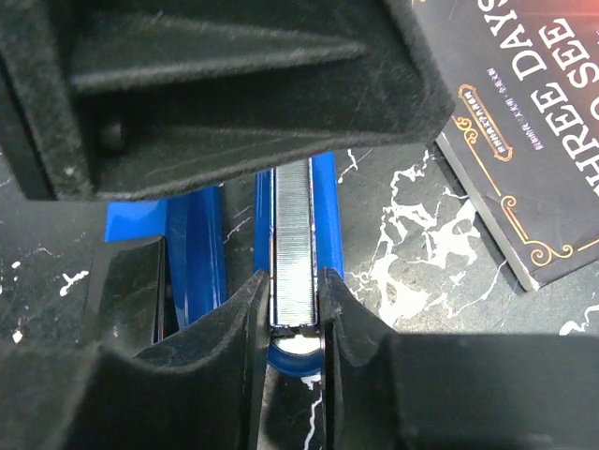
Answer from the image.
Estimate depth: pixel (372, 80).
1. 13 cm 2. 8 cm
2

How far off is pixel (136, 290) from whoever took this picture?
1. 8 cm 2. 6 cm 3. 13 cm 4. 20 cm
3

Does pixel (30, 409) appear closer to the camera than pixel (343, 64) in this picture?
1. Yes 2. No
1

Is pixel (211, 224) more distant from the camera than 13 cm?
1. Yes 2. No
1

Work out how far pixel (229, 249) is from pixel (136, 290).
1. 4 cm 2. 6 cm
2

